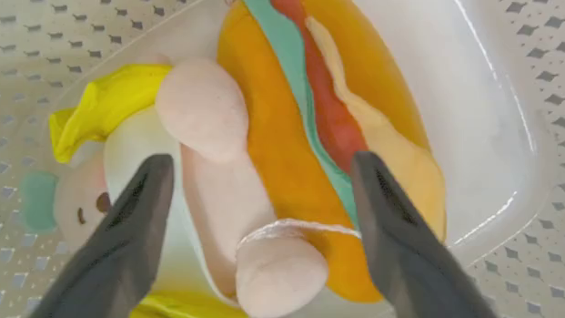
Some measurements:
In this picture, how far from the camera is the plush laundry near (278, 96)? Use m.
Close to 0.156 meters.
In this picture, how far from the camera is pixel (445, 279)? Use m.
Close to 0.068 meters.
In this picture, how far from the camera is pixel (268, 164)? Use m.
Close to 0.160 meters.
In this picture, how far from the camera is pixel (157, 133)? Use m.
Close to 0.164 meters.
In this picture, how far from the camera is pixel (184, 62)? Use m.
Close to 0.163 meters.
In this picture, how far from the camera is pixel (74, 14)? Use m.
Close to 0.162 meters.
